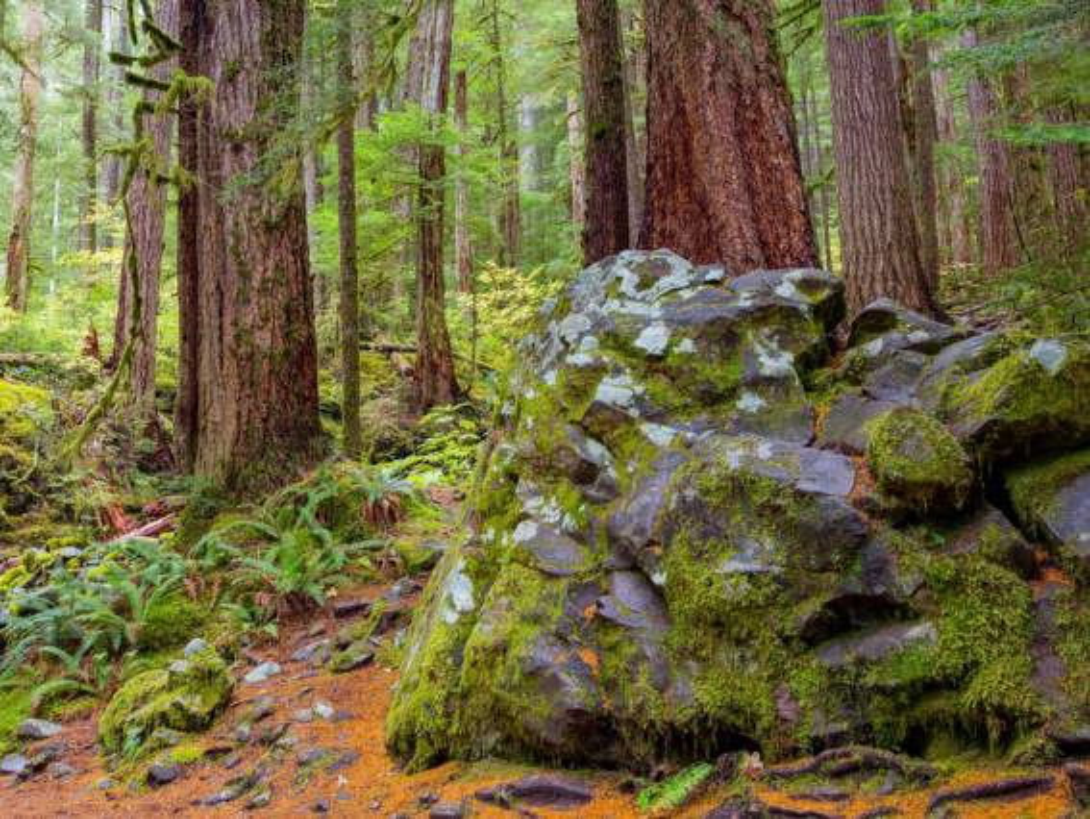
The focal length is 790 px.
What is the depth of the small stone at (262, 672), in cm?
460.9
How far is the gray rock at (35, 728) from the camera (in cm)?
444.1
